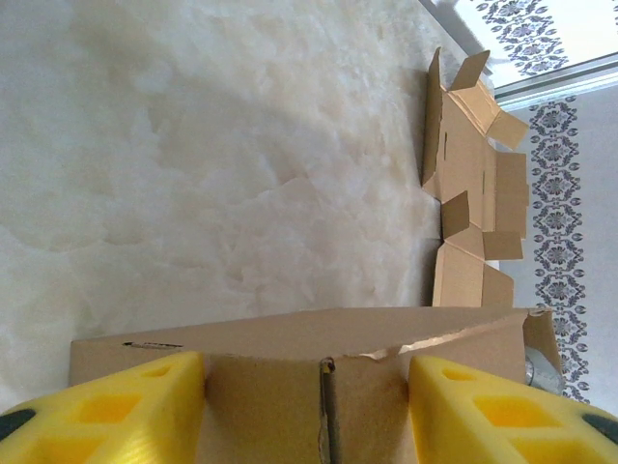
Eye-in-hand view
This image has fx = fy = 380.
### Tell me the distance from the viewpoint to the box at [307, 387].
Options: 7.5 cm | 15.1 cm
7.5 cm

